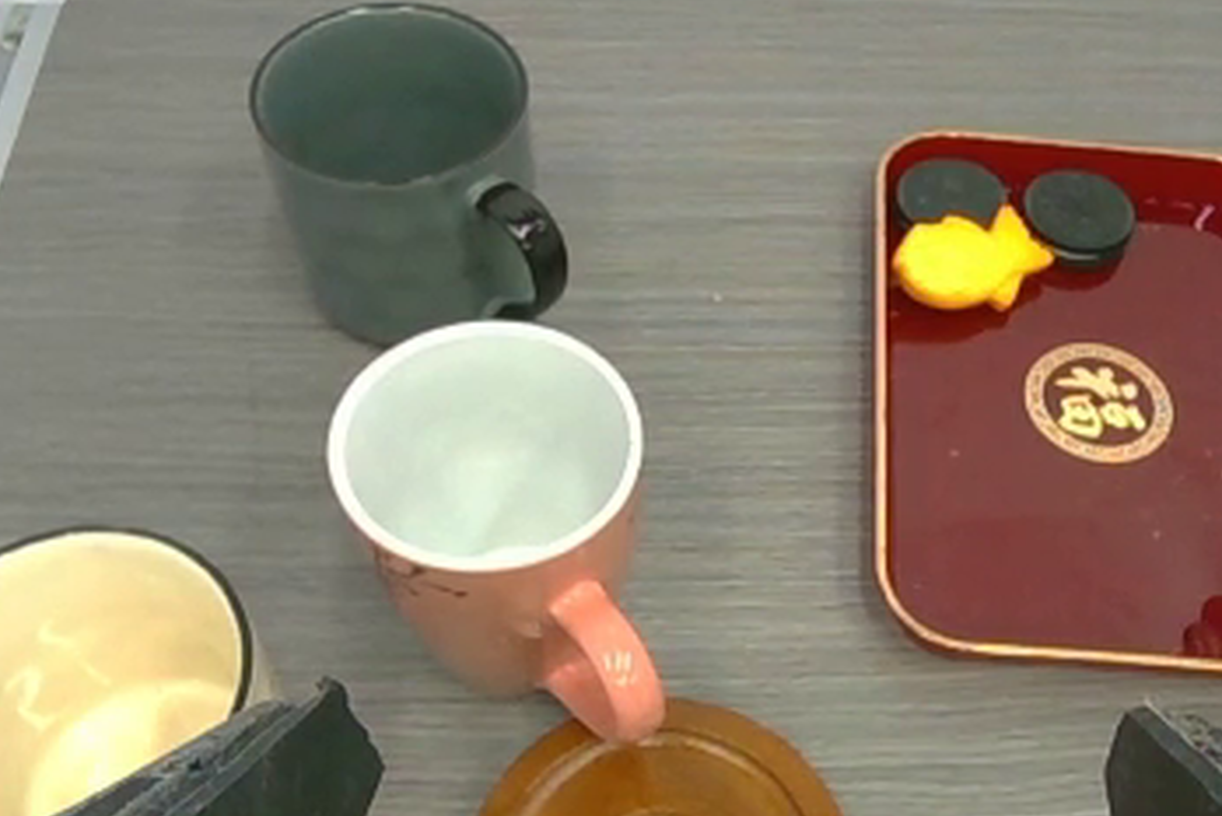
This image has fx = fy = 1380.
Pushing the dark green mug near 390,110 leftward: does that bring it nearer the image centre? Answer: No.
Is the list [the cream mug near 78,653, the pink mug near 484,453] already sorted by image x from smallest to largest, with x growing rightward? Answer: Yes.
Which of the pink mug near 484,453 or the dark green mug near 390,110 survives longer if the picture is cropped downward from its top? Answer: The pink mug.
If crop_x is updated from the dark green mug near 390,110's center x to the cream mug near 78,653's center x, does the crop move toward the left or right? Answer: Left.
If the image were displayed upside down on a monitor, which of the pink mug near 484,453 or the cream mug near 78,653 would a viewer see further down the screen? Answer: The pink mug.
